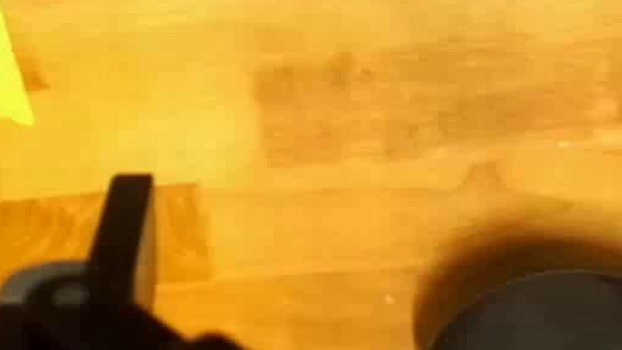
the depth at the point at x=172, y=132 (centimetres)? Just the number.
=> 57.1
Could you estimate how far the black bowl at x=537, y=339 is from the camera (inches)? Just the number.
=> 23.4
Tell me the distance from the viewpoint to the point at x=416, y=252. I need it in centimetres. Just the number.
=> 58.7
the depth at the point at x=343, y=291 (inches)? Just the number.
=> 23.9
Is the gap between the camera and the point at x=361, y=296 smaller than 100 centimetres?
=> yes
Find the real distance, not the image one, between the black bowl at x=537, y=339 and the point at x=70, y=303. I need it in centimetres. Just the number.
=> 52.4
